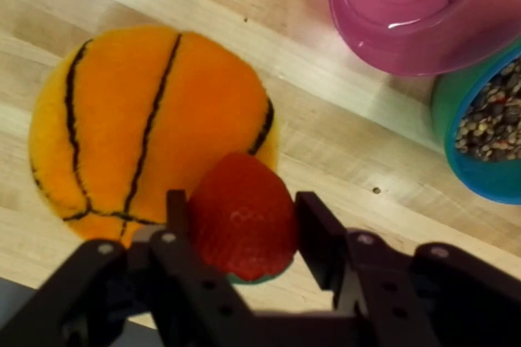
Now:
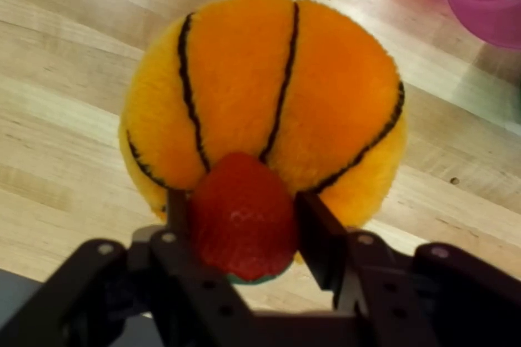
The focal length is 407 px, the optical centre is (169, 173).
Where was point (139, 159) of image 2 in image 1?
[34, 174]
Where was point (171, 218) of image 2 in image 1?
on the gripper
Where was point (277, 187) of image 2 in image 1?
moved
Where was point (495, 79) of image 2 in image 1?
[406, 98]
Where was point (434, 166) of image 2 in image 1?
[356, 176]
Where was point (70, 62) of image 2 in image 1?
[9, 73]
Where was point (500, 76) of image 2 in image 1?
[410, 96]
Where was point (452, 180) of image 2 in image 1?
[374, 190]
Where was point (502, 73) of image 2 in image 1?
[412, 93]
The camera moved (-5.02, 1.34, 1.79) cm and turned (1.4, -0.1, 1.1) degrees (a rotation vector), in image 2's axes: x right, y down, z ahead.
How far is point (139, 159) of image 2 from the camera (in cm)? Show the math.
Match in image 1: (34, 174)
Lens distortion: small
Without the rotation = (34, 174) rotated by (-1.4, 0.1, -1.1) degrees = (35, 187)
Parallax in x = 35 - 139 = -104 px
Pixels from centre = 35 - 169 = -134 px
Depth = (focal length * move right - pixels from centre * move ahead) / parallax = (407 * (-5.02) - (-134) * 1.79) / (-104) = (-2043.14 - (-239.86)) / (-104) = -1803.28 / (-104) = 17.3 cm
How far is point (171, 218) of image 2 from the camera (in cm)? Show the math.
Match in image 1: it moves with the camera, so can't triangulate
Estimated depth ~ 13.9 cm
